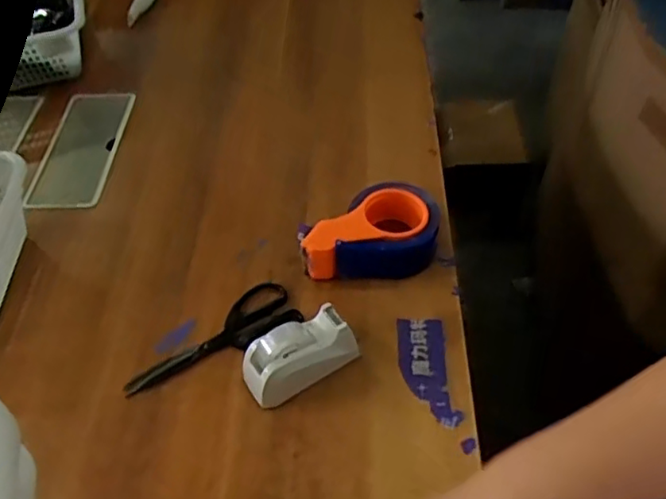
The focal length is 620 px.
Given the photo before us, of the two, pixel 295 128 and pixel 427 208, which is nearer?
pixel 427 208

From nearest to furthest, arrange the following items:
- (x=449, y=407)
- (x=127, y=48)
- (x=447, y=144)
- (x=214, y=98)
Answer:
(x=449, y=407) < (x=214, y=98) < (x=127, y=48) < (x=447, y=144)

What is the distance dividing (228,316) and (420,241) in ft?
0.766

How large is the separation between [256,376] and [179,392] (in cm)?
9.2

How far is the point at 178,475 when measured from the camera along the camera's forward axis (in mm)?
583

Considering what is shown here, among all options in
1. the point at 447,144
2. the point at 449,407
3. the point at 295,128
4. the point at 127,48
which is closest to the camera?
the point at 449,407

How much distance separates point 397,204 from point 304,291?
155 millimetres

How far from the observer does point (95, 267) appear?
766 mm

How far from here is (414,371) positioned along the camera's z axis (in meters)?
0.649

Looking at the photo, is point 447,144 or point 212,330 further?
point 447,144

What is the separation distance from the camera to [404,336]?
0.677 m

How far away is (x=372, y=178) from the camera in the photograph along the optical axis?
0.857 meters

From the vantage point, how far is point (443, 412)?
619mm

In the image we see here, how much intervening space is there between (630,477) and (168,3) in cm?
116.2

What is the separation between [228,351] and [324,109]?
1.361 feet

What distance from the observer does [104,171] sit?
2.916 ft

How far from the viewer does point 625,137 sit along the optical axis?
88.0cm

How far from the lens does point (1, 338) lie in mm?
706

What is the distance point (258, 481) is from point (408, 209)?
0.354m

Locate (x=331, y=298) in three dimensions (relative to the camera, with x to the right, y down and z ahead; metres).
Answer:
(-0.001, 0.056, 0.713)

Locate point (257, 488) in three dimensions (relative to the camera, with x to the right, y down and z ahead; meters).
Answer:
(-0.071, 0.223, 0.577)

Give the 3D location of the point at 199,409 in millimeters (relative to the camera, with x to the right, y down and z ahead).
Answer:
(-136, 163, 628)

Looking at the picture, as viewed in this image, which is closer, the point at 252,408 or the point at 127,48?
the point at 252,408
